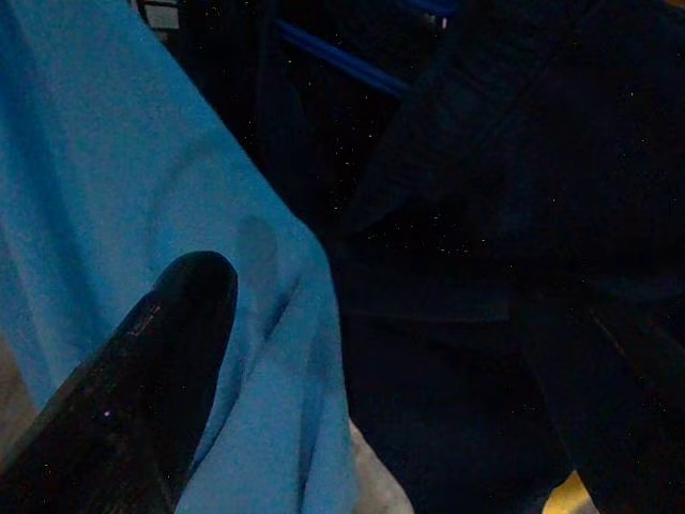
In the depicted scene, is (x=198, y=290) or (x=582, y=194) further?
(x=582, y=194)

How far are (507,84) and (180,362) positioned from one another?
5.99 inches

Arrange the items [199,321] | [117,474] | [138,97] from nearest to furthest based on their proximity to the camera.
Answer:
[117,474]
[199,321]
[138,97]

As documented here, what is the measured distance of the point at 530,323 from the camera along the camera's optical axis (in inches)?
3.62

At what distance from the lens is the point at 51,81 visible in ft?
0.497

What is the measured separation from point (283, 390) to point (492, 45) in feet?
0.477

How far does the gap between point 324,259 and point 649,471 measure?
10.5 centimetres

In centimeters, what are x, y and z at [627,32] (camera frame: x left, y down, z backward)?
(-8.9, -7.1, -13.9)

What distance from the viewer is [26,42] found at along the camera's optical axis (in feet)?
0.485

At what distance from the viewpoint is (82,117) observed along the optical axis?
0.504 feet

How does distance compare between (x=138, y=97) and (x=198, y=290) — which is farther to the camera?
(x=138, y=97)

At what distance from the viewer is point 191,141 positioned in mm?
144

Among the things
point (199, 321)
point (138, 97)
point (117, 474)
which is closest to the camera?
point (117, 474)

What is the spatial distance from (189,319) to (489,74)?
0.147 meters

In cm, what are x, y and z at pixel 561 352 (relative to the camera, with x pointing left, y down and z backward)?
(-4.0, 1.8, -8.2)

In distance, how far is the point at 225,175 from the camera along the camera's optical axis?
0.145 metres

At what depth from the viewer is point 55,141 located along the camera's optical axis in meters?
0.160

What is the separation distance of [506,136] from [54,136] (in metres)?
0.172

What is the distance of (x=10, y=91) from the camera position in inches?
6.15

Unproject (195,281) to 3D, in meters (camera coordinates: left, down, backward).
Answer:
(0.030, 0.005, -0.085)

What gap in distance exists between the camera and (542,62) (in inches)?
6.11

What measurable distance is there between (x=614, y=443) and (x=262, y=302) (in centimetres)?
11.1

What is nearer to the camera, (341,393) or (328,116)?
(341,393)
